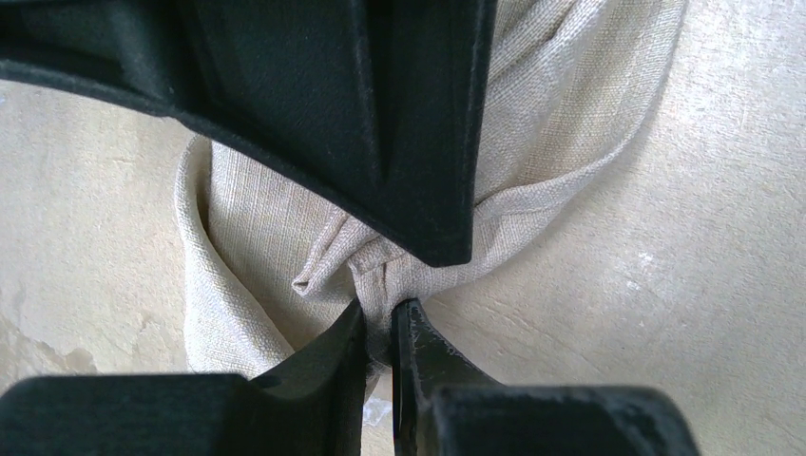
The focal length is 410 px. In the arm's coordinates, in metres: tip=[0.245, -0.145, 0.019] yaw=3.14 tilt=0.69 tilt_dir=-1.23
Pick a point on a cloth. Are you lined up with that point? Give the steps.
Cloth: at (583, 51)
Spot straight below the gripper: (387, 300)
Error right in the picture ≈ 0.060 m
Error up in the picture ≈ 0.083 m
Picture right, in the arm's axes = (cos(yaw), sin(yaw)) = (cos(3.14), sin(3.14)) = (-1.000, 0.002)
Picture up, in the arm's axes = (-sin(yaw), cos(yaw)) = (-0.002, -1.000)
Move = error right × picture right + error up × picture up = 0.060 × (-1.000, 0.002) + 0.083 × (-0.002, -1.000) = (-0.060, -0.083) m
Target = tip + move = (0.245, -0.145) + (-0.060, -0.083) = (0.185, -0.228) m
Length of the move = √((-0.060)² + (-0.083)²) = 0.102 m
Lined up (within 0.02 m)? 0.102 ≥ 0.02, so no
